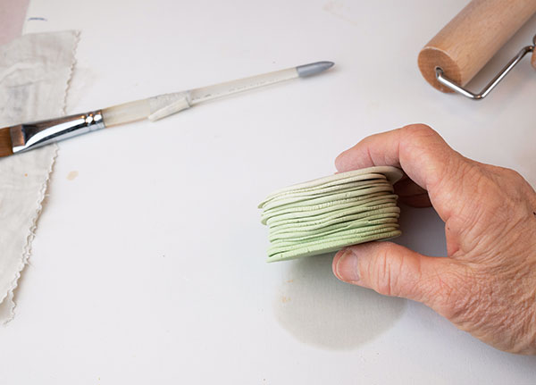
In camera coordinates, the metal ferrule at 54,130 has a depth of 15.0 inches.
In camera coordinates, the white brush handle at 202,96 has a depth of 15.6 inches.
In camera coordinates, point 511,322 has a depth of 11.3 inches.
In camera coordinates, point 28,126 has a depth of 15.0 inches.
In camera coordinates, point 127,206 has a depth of 14.2 inches.
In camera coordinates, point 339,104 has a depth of 15.4 inches.
